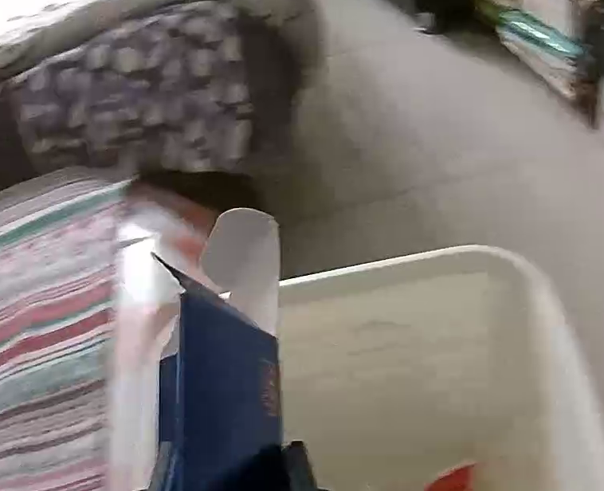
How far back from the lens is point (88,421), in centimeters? roughly 24.2 centimeters
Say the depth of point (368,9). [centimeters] roughly 137.0 centimeters
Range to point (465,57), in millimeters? roughly 1017 millimeters
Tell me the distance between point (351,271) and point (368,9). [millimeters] roughly 1332 millimeters
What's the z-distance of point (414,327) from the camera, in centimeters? roughly 30.3 centimeters
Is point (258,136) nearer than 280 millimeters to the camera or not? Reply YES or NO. NO
